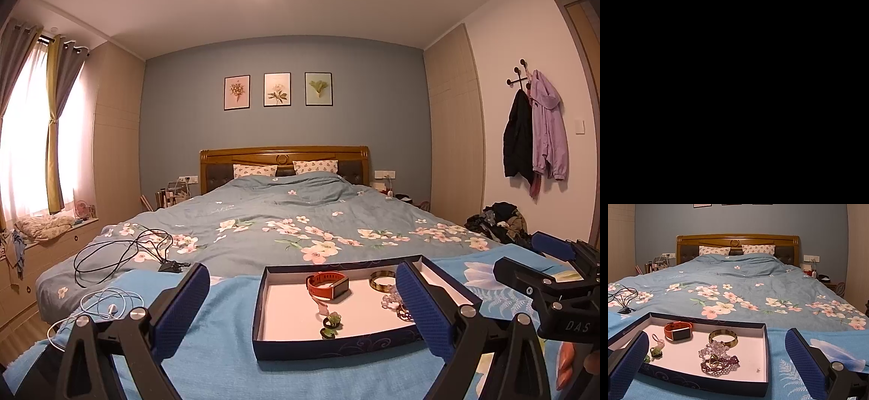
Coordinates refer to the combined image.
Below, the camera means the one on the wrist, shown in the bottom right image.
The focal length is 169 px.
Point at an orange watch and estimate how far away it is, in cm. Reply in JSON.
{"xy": [679, 331], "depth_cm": 34.5}
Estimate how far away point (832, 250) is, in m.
2.007
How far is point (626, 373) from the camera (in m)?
0.073
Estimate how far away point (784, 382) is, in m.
0.216
